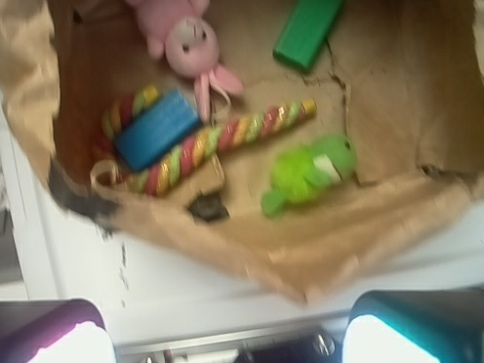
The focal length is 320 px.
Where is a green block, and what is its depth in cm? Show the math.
Position in the image: (309, 21)
Endpoints: (290, 13), (328, 31)
Span in pixels = √((328 − 290)² + (31 − 13)²) = 42 px
Physical span ≈ 2.9 cm
Distance from the camera = focal length × physical span / span in pixels = 320 × 2.9 / 42 = 22.1 cm
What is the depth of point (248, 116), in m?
0.22
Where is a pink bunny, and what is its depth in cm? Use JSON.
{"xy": [181, 30], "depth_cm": 19.8}
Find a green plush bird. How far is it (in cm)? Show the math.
Position in the image: (309, 171)
Endpoints: (269, 187), (355, 153)
Span in pixels = √((355 − 269)² + (187 − 153)²) = 92 px
Physical span ≈ 6.1 cm
Distance from the camera = focal length × physical span / span in pixels = 320 × 6.1 / 92 = 21.2 cm
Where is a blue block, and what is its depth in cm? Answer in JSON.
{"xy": [156, 129], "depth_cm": 22.4}
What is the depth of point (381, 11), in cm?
22.5
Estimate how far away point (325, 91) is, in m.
0.24
